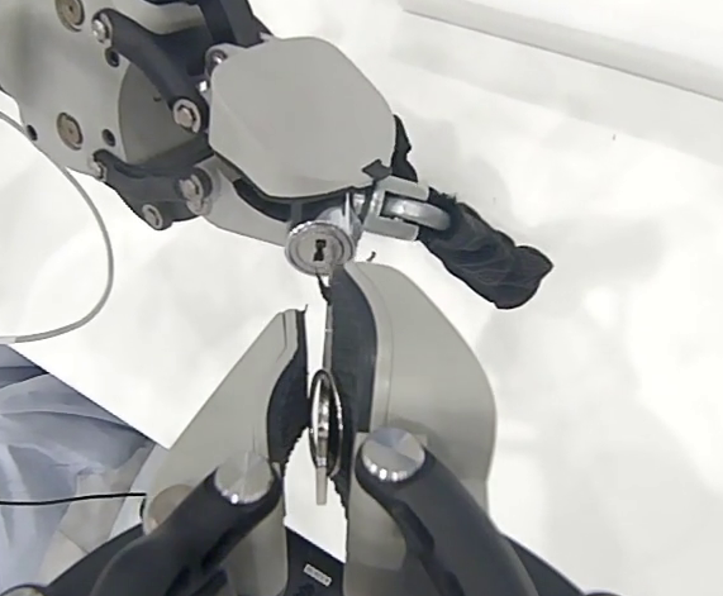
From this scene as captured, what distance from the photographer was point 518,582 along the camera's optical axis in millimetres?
72

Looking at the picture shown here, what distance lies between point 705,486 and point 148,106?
1.202 feet

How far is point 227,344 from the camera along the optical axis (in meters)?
0.468

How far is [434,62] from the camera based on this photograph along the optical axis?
1.358ft

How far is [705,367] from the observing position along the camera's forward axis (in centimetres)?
36.0

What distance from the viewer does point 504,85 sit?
39.9 centimetres

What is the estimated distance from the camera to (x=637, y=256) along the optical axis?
14.67 inches

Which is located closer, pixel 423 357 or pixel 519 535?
pixel 423 357

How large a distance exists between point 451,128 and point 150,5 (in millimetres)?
278

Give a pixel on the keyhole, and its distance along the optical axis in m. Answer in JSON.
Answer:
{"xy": [318, 251], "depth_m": 0.164}

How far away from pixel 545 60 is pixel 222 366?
1.041ft

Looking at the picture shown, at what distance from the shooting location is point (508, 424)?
39.9cm

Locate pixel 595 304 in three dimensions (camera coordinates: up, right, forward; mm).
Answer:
(-5, 145, 381)

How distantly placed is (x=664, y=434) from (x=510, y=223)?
16.1 cm

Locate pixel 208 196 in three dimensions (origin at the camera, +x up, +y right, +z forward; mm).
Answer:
(30, -48, 184)

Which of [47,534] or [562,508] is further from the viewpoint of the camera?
[47,534]

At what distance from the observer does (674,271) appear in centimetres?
36.6

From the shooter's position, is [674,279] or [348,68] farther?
[674,279]
